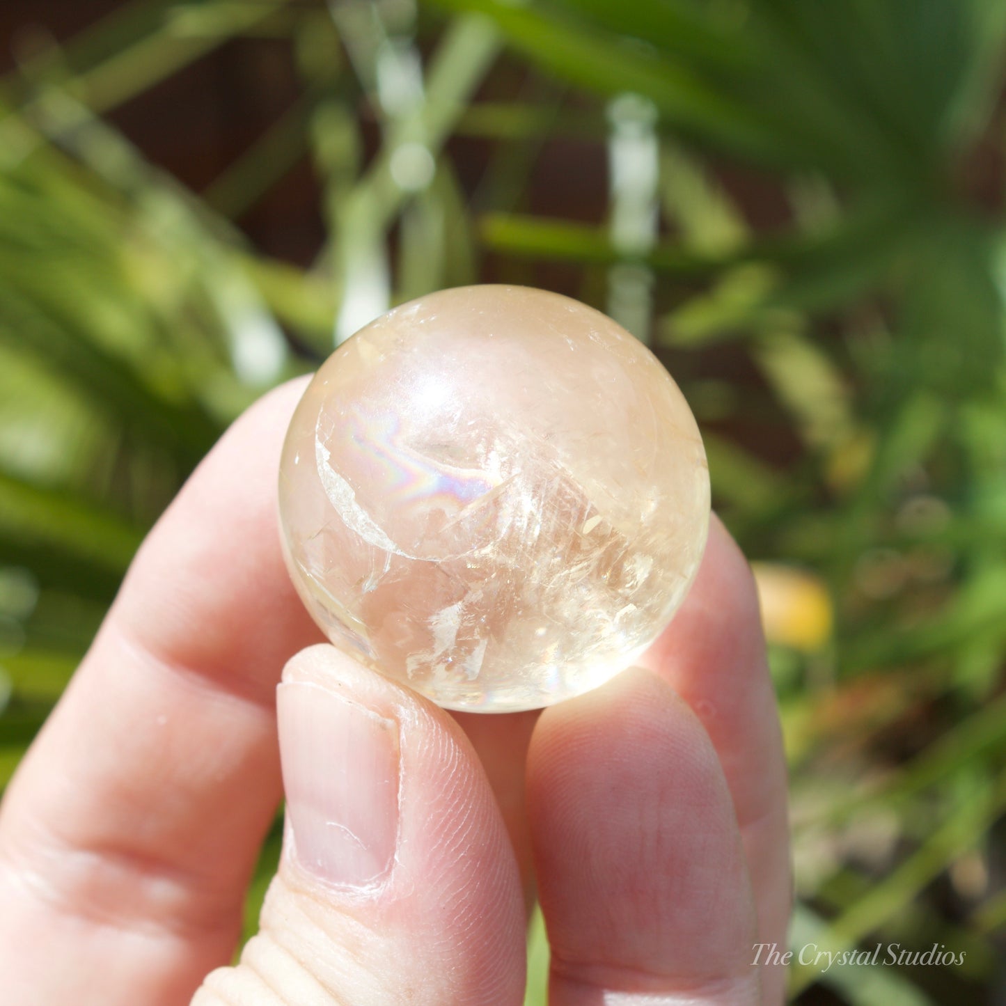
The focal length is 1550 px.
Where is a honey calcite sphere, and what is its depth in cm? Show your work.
Pixel: (494, 497)
Edges: (283, 454), (702, 539)
Span in the image = sqrt((702 - 283)**2 + (539 - 454)**2) = 428 px
True span ~ 3.2 cm
Depth = focal length * true span / span in the image = 1550 * 3.2 / 428 = 11.6 cm
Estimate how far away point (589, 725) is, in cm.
13.1
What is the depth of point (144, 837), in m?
0.147
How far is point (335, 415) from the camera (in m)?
0.118
